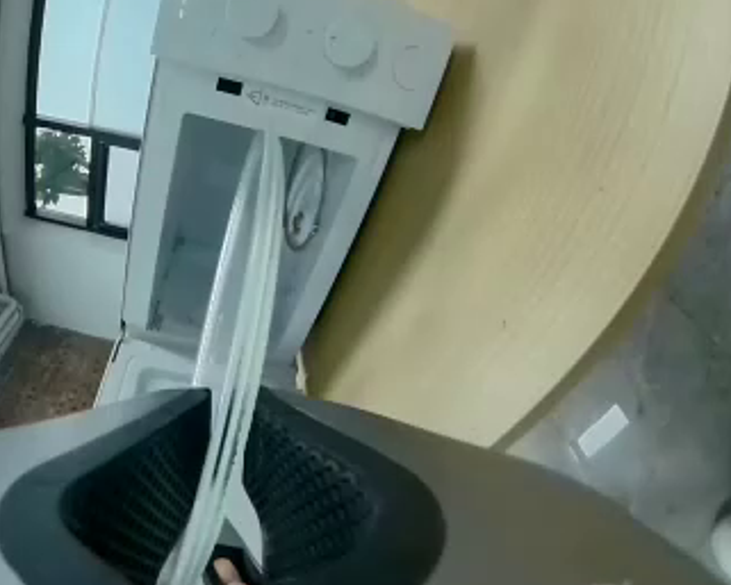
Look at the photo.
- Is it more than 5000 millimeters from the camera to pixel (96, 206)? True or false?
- False
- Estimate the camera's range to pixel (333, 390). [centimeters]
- Somewhere near 40.0 centimeters.
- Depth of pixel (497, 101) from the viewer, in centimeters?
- I'd say 24.6 centimeters.
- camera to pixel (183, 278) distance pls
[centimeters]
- 50.9 centimeters or so.
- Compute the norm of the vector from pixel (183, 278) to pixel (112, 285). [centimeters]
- roughly 327.2 centimeters
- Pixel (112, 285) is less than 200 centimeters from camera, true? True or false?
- False
